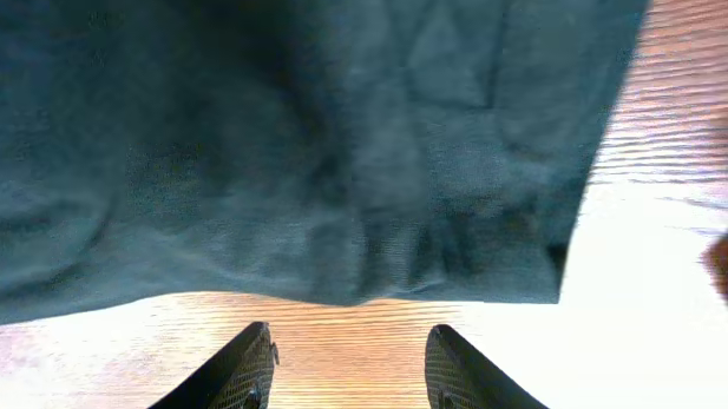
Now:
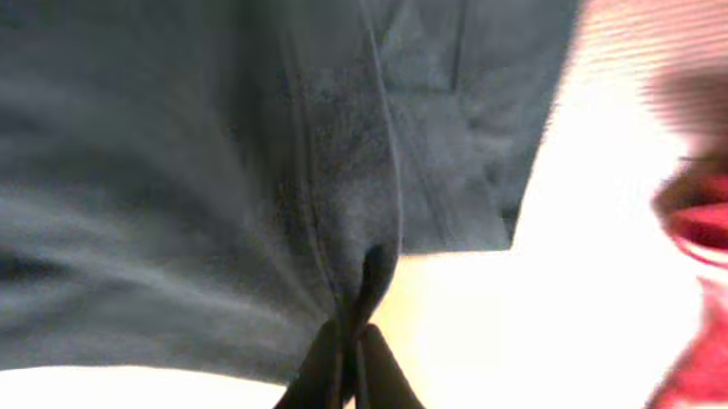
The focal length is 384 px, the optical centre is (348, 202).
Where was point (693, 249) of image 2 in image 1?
out of view
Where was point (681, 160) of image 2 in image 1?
out of view
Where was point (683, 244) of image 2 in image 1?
out of view
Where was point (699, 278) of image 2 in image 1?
out of view
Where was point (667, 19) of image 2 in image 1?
out of view
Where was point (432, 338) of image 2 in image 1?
hidden
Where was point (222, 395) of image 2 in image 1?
out of view
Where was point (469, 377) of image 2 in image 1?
out of view
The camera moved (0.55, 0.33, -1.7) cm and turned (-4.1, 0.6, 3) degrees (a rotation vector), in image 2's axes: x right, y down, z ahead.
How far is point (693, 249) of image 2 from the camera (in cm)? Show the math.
Match in image 1: out of view, so can't triangulate
Estimated depth ~ 14.9 cm
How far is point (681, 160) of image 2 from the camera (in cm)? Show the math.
Match in image 1: out of view, so can't triangulate
Estimated depth ~ 15.0 cm
